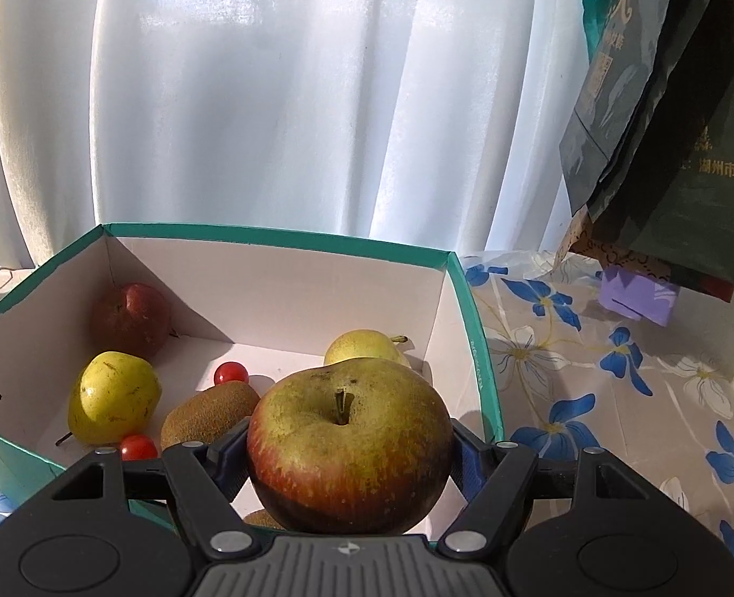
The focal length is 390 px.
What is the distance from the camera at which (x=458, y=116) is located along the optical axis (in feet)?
1.34

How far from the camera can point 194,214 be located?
0.43 meters

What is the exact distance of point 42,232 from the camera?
1.230ft

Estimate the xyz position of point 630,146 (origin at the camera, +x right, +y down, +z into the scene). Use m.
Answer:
(0.187, -0.111, 0.222)

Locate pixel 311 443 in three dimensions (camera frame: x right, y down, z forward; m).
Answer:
(-0.014, 0.037, 0.096)

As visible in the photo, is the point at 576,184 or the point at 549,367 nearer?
the point at 576,184

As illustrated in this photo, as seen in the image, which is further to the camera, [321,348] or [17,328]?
[321,348]

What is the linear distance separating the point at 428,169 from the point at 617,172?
0.24 m

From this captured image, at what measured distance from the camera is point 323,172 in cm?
44.1

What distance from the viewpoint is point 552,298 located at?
457 millimetres

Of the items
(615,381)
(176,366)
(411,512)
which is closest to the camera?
(411,512)

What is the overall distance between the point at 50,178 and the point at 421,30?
45.8 centimetres

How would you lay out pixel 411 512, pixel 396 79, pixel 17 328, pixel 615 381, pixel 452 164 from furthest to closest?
1. pixel 452 164
2. pixel 396 79
3. pixel 615 381
4. pixel 17 328
5. pixel 411 512

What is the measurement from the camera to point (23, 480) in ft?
0.38

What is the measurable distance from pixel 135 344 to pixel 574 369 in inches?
15.13

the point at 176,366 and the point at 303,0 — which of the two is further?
the point at 303,0

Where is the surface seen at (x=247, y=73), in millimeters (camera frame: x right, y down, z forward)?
(-122, -240, 360)

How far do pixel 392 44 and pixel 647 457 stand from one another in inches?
18.33

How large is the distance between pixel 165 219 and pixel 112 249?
0.494 ft

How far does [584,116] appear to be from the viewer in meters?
0.30

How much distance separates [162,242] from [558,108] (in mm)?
445

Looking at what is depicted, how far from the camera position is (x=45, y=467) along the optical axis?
10.0cm

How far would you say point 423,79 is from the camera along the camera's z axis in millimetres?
386
